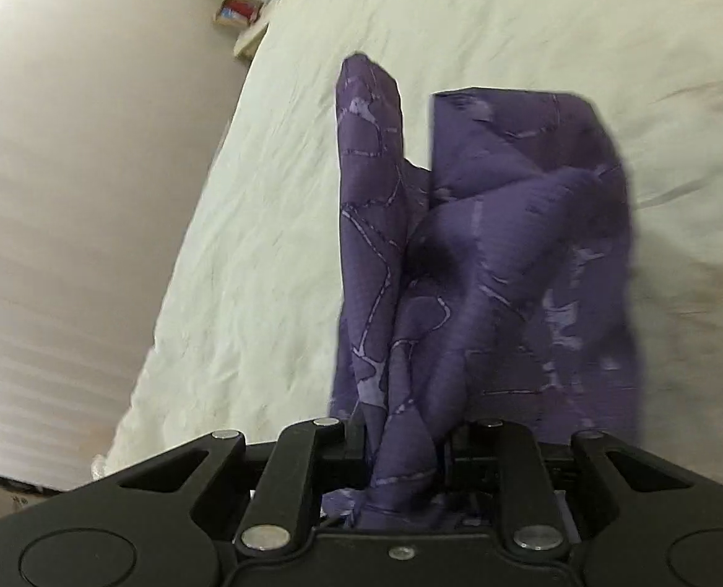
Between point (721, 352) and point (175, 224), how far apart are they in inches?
65.84

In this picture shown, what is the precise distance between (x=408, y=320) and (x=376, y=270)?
0.046 feet

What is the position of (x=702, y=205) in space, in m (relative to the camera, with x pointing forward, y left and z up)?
(0.221, -0.207, 0.056)

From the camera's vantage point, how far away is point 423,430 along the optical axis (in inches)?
3.85

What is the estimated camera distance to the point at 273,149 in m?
0.700

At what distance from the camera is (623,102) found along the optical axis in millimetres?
287

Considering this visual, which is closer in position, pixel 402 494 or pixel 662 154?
pixel 402 494

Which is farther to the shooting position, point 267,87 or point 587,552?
point 267,87

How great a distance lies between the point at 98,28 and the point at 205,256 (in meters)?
1.260

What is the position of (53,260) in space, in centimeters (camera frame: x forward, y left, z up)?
(134.1, 108.0, 12.1)

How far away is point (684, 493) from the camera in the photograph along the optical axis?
5.6 cm

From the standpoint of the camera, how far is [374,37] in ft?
1.968

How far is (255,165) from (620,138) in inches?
22.83

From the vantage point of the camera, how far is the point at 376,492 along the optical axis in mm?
97

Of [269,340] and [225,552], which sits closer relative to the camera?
[225,552]

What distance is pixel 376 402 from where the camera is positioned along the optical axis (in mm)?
103

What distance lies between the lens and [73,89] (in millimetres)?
1276

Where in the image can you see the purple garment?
[479, 274]
